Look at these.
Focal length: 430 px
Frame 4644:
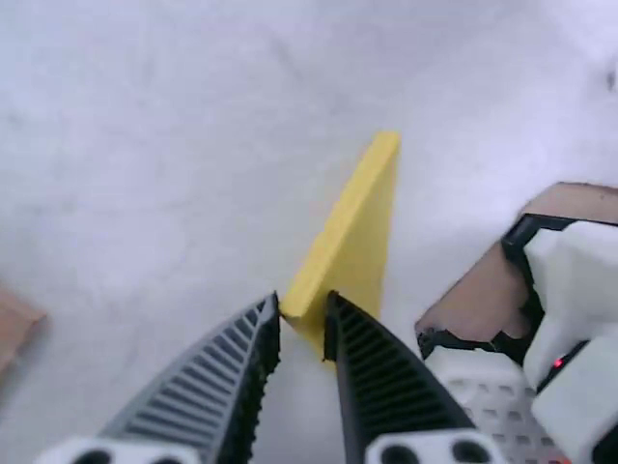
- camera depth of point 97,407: 161 mm
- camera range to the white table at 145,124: 138 mm
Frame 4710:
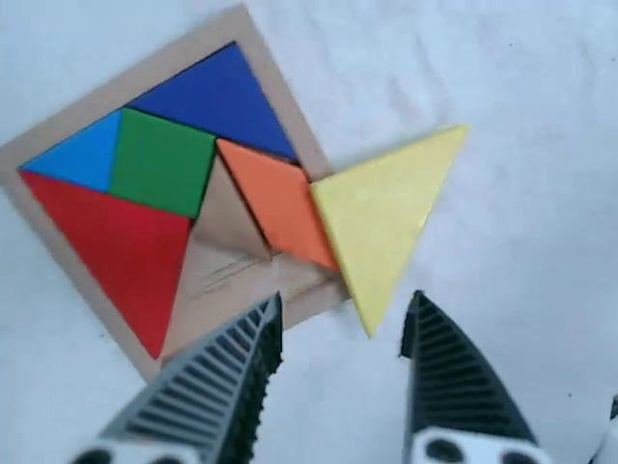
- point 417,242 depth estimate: 187 mm
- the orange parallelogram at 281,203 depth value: 172 mm
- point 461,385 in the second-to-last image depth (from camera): 138 mm
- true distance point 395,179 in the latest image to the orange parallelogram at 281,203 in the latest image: 46 mm
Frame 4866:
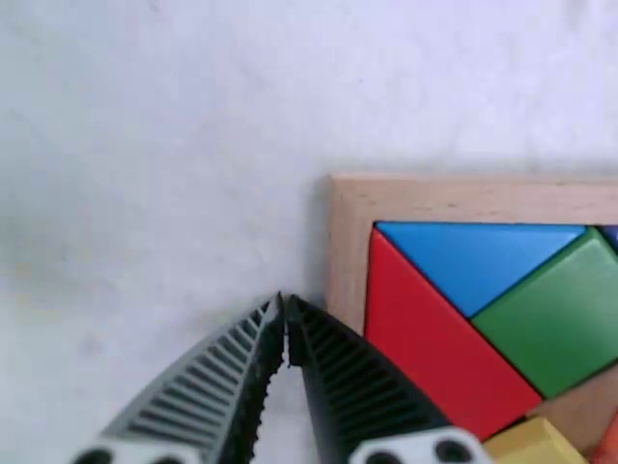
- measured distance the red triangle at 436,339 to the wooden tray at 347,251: 31 mm
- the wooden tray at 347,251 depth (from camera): 103 mm
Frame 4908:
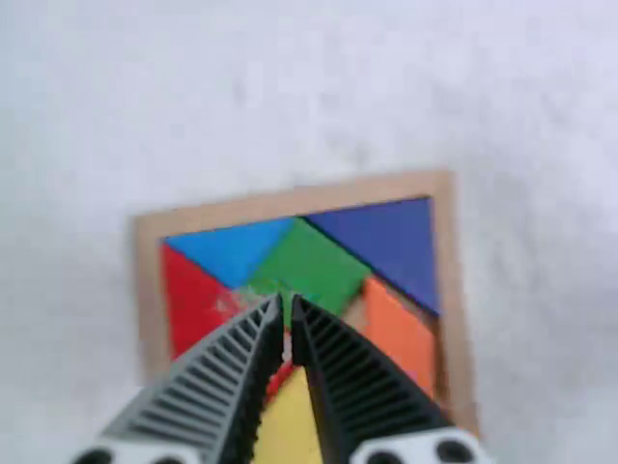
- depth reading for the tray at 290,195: 162 mm
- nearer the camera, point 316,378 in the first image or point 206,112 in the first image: Point 206,112 in the first image
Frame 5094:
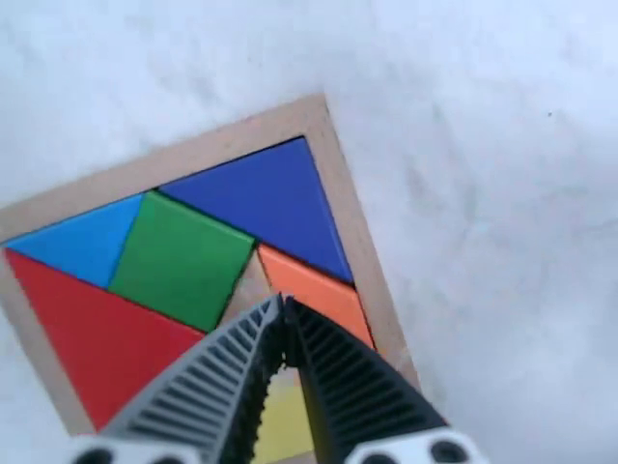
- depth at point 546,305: 148 mm
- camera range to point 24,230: 138 mm
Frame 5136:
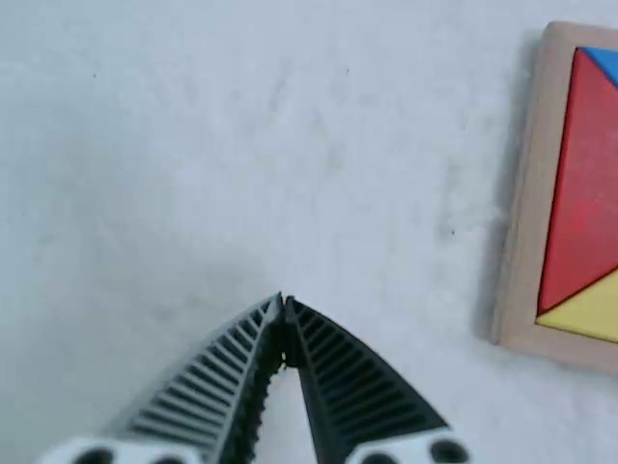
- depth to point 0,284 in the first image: 149 mm
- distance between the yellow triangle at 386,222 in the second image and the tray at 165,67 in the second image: 105 mm
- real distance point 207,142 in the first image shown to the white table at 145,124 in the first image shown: 20 mm
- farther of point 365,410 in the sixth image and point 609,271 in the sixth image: Point 609,271 in the sixth image
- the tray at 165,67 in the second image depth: 168 mm
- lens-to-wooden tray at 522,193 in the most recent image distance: 145 mm
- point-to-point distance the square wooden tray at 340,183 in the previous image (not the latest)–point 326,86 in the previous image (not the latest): 30 mm
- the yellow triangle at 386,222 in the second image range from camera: 174 mm
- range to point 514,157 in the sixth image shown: 148 mm
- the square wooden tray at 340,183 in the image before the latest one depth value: 138 mm
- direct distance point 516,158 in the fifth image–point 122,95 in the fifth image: 123 mm
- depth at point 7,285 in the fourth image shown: 163 mm
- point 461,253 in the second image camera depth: 188 mm
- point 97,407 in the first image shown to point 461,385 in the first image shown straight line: 129 mm
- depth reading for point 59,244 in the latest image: 157 mm
